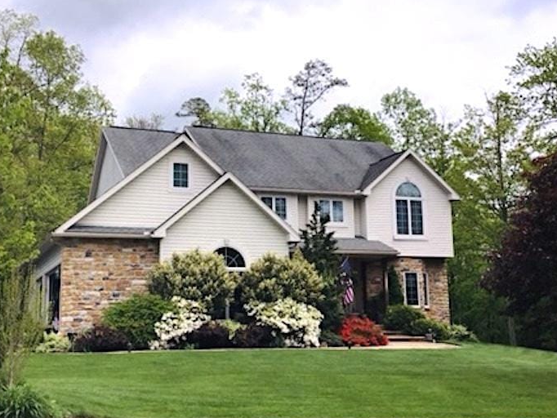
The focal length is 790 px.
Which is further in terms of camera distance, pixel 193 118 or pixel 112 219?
pixel 193 118

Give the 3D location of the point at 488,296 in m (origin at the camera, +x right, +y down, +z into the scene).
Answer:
(9.82, 4.10, 37.09)

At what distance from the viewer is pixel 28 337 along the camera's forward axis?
463 inches

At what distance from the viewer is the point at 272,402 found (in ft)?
42.0

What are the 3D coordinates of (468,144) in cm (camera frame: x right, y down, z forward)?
(877, -300, 3671)

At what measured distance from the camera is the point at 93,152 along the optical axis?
4026 centimetres

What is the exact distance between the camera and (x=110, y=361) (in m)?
18.8

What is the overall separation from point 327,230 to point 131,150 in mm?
8016

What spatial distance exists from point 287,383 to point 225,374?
5.72ft

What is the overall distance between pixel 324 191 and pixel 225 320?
8.82 m

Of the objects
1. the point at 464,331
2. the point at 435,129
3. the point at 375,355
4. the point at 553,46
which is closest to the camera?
the point at 375,355

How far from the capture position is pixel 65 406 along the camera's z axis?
11.1 meters

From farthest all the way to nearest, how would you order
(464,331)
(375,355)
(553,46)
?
(553,46), (464,331), (375,355)

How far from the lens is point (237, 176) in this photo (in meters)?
29.7

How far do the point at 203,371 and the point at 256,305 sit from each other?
7.12 meters

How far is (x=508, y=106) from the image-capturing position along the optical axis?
3738cm

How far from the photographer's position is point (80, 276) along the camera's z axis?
80.4ft

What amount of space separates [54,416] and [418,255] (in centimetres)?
2259

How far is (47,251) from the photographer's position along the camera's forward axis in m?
28.2

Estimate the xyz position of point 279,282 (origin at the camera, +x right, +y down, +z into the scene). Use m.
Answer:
(0.04, 2.29, 24.43)

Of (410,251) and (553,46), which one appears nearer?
(410,251)

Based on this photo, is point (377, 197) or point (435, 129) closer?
point (377, 197)

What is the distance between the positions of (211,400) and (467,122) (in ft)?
91.5
